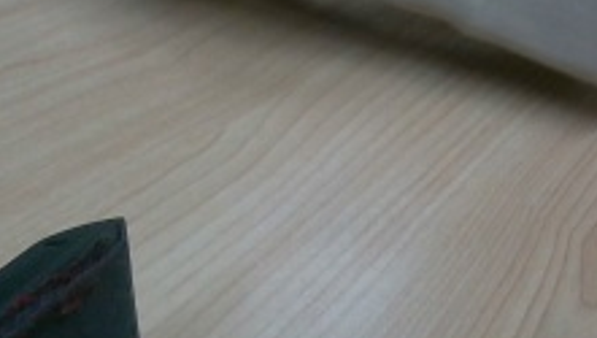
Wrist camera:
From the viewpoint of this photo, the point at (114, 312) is 82mm away.
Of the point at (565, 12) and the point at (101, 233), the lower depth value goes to the point at (101, 233).
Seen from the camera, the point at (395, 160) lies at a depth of 196mm.
